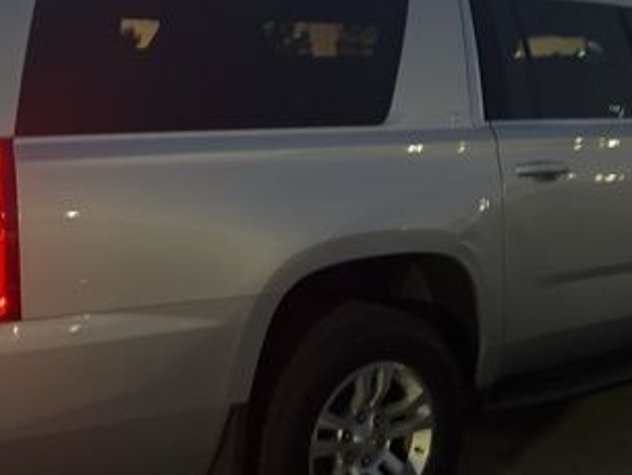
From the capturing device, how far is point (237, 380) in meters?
3.29

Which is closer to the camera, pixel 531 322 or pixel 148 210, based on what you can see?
pixel 148 210

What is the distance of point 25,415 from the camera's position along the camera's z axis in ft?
9.79

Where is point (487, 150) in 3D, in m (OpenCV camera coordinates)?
(0.59, -0.30, 3.85)

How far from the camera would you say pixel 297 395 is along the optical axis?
11.2 feet

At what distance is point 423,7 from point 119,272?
1.51 meters

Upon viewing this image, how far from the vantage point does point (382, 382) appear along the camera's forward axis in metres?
3.67

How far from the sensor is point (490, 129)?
3882 mm

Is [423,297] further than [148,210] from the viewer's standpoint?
Yes

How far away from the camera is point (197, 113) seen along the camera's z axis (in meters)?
3.24

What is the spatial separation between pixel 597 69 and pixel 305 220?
1.73m

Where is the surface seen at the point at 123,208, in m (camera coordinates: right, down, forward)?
(-0.51, -0.08, 3.01)

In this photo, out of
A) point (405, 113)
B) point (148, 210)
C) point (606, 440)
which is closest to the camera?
point (148, 210)

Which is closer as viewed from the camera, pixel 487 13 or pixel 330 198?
pixel 330 198

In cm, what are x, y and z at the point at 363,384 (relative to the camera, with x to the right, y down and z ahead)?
(15, 47, 364)

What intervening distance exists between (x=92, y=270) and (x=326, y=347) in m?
0.83

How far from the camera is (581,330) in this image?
431cm

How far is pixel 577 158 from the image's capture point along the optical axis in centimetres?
414

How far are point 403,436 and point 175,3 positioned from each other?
160 cm

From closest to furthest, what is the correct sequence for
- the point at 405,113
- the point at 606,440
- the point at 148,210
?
the point at 148,210
the point at 405,113
the point at 606,440

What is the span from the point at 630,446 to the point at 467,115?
177 centimetres

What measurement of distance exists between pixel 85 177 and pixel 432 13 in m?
1.48

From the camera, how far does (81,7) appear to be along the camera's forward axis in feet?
10.2
